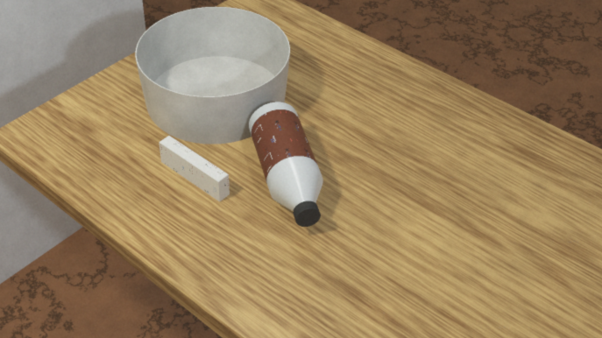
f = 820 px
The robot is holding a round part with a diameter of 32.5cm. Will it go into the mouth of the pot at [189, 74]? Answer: No.
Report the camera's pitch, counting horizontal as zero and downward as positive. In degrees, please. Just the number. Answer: 44
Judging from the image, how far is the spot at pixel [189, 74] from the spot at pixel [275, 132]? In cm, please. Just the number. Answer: 24.1
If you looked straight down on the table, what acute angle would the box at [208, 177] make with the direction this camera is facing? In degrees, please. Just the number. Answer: 51
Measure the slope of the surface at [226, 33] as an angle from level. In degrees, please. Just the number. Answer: 86
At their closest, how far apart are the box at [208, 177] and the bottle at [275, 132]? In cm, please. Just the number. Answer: 4.3
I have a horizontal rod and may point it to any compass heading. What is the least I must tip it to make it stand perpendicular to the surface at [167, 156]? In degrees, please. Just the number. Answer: 0
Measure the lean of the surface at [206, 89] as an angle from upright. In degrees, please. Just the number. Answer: 90
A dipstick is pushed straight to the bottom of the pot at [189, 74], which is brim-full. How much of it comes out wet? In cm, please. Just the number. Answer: 8.3
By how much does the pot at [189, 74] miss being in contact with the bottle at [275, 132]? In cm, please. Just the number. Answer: 0.9
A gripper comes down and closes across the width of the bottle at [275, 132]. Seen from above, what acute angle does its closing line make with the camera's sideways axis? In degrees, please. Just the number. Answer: 16
